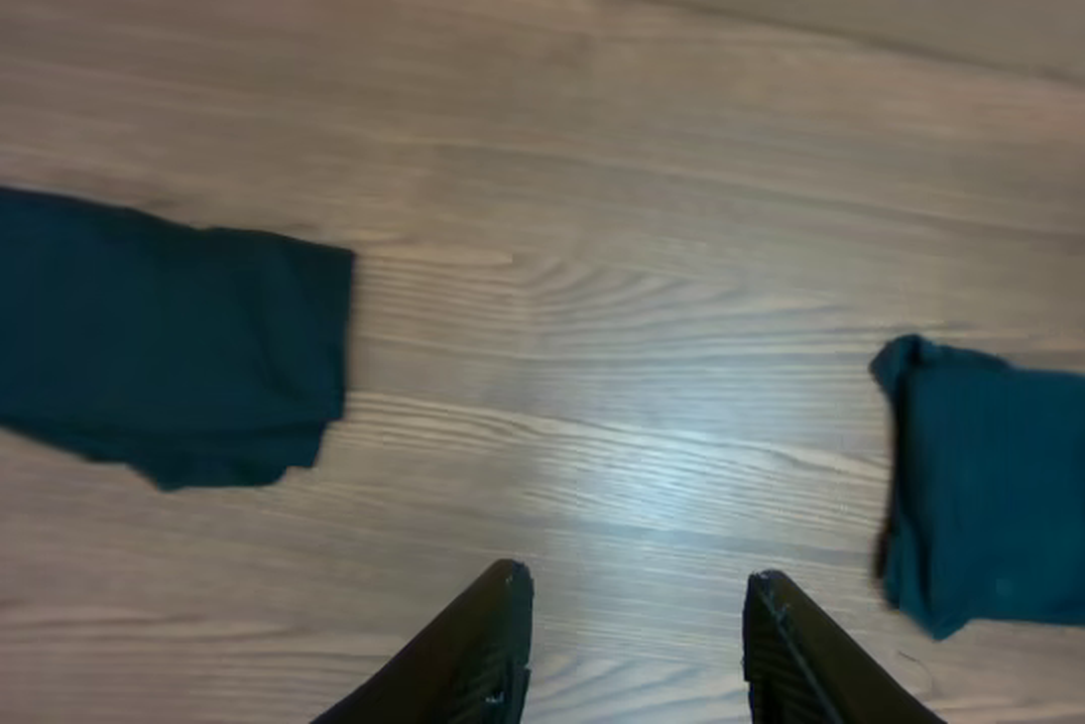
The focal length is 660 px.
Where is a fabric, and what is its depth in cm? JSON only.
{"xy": [172, 321], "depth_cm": 41.3}
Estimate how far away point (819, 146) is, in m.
0.56
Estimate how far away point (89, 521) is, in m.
0.43
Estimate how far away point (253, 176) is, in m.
0.50
